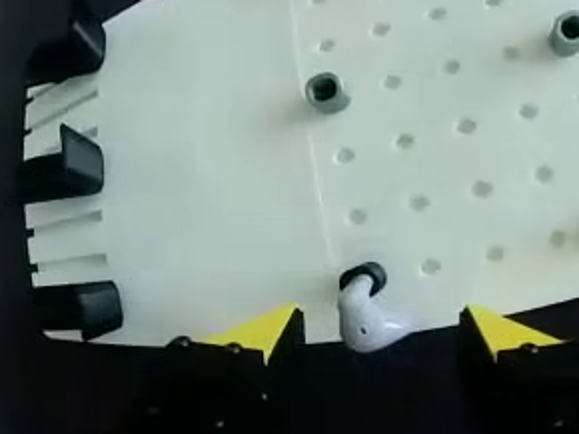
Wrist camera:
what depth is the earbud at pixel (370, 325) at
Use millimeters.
102
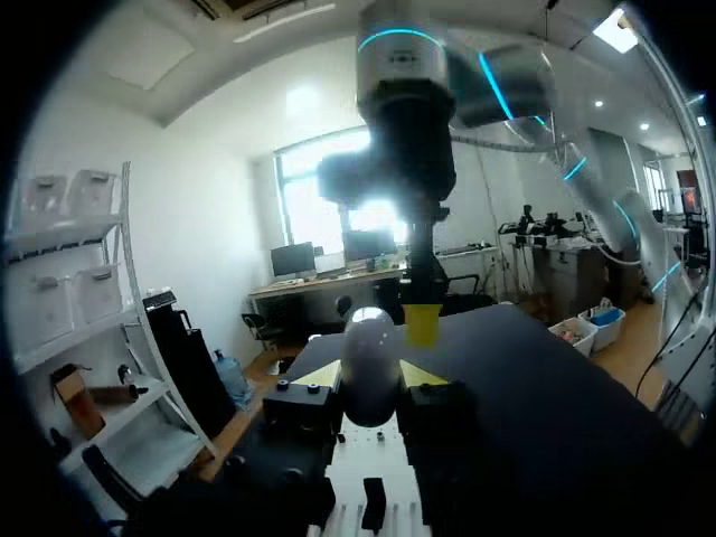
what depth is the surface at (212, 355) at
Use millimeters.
1609
